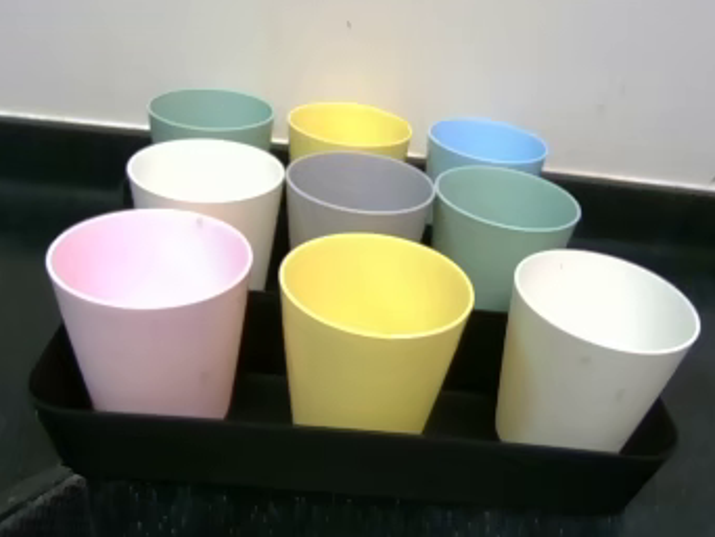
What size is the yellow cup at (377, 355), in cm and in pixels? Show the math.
Physical size: about 8.5 cm
Endpoints: (377, 235), (377, 429)
Size in the image = 429 - 235 = 194 px
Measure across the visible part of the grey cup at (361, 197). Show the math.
Physical size: about 7.9 cm
Endpoints: (287, 200), (433, 195)
Size in the image = sqrt((433 - 287)^2 + (200 - 195)^2) = 146 px
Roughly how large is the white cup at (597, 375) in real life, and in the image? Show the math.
Physical size: about 8.8 cm
Endpoints: (588, 447), (612, 258)
Size in the image = sqrt((612 - 588)^2 + (447 - 258)^2) = 191 px
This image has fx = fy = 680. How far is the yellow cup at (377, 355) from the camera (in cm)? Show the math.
Depth = focal length * physical size / size in the image = 680 * 8.5 / 194 = 29.8 cm
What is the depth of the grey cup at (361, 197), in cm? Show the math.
Depth = focal length * physical size / size in the image = 680 * 7.9 / 146 = 36.8 cm
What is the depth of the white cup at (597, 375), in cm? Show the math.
Depth = focal length * physical size / size in the image = 680 * 8.8 / 191 = 31.3 cm
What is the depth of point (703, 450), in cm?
34.7
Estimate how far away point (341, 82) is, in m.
0.51
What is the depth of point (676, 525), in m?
0.30
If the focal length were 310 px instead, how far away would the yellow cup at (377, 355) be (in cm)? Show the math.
Depth = focal length * physical size / size in the image = 310 * 8.5 / 194 = 13.6 cm
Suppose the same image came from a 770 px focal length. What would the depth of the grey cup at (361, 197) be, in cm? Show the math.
Depth = focal length * physical size / size in the image = 770 * 7.9 / 146 = 41.7 cm
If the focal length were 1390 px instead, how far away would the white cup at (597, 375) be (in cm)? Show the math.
Depth = focal length * physical size / size in the image = 1390 * 8.8 / 191 = 64.0 cm
